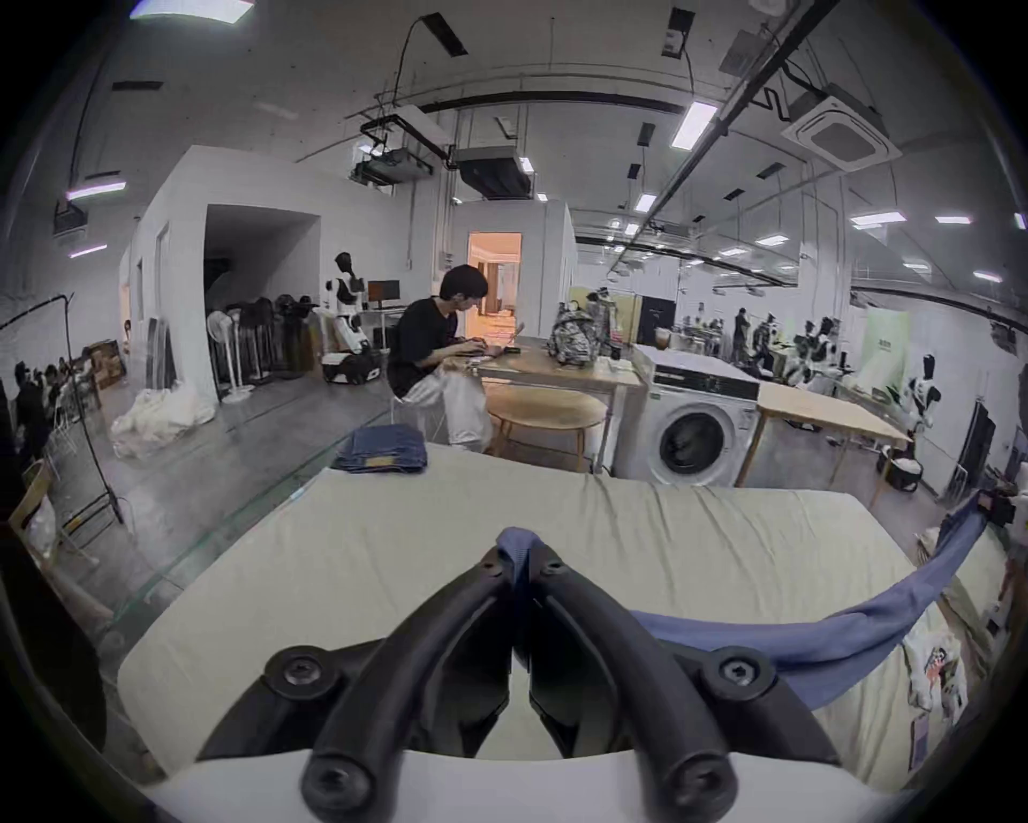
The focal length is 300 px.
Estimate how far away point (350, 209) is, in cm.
385.3
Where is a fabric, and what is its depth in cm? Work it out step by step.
Location: (469, 424)
Edge pixels: (424, 377), (492, 434)
Apparent size = √((492 - 424)² + (434 - 377)²) = 89 px
True size ≈ 46.6 cm
Distance from the camera = focal length · true size / apparent size = 300 · 46.6 / 89 = 157.1 cm
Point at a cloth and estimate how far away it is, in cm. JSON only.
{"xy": [423, 330], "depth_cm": 149.0}
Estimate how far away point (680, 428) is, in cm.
133.9
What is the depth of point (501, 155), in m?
3.701
